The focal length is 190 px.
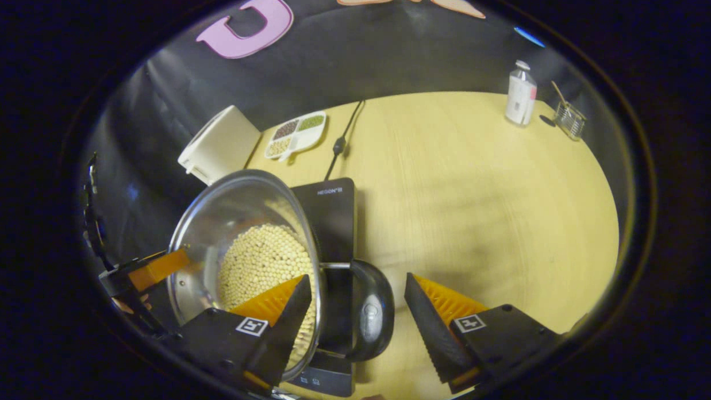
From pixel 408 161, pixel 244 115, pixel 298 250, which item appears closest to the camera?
pixel 298 250

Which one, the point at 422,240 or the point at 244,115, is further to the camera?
the point at 244,115

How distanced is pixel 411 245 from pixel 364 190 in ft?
0.392

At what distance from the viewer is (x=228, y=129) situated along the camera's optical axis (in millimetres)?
382

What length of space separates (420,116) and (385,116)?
3.11 inches

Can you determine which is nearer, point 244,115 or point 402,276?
point 402,276

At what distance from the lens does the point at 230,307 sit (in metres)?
0.171

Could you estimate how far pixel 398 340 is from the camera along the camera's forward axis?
0.151m

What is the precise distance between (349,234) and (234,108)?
0.540 meters

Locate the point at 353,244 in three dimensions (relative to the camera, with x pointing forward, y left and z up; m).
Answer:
(0.182, 0.002, -0.051)

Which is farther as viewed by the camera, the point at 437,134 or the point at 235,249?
the point at 437,134

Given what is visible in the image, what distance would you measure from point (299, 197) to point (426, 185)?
0.179 meters

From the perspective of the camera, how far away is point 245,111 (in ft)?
1.414

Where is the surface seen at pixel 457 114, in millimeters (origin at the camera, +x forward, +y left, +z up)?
(317, -220, 213)

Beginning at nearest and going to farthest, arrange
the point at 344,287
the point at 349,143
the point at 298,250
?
the point at 344,287
the point at 298,250
the point at 349,143

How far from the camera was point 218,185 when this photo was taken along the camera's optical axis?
20.4 cm

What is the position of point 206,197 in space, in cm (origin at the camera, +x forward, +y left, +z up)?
(20.5, 21.9, 0.6)

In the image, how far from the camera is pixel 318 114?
0.443 metres

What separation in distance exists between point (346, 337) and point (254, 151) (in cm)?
55.9

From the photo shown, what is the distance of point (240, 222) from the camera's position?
0.231m

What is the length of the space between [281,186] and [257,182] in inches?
1.96

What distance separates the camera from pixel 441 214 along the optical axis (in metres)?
0.223

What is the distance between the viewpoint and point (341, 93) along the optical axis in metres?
0.419
